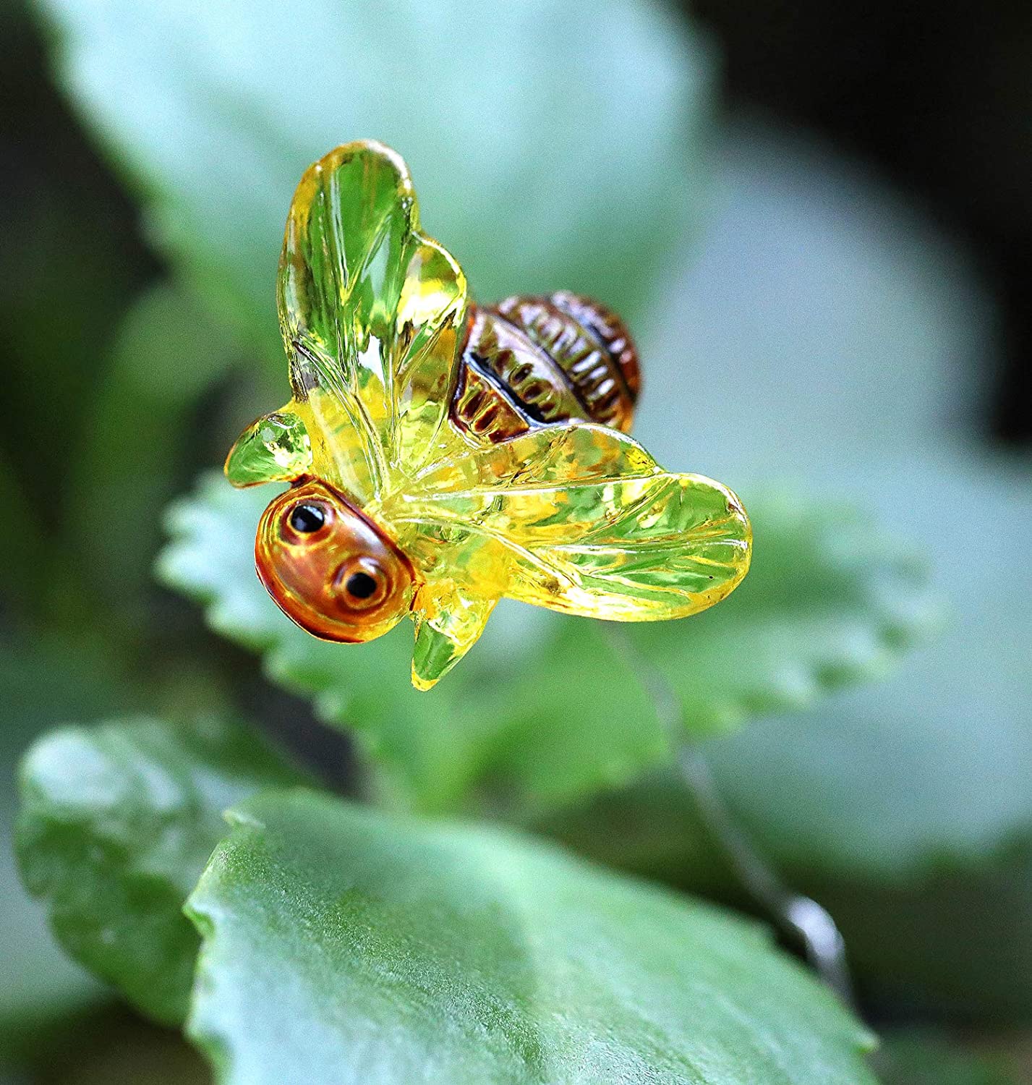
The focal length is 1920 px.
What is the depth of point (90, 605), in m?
0.161
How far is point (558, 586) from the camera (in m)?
0.081
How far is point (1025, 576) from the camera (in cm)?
14.1
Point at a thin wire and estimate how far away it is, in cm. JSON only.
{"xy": [740, 844], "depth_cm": 12.3}
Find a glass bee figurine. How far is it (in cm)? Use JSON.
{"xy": [455, 445], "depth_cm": 8.3}
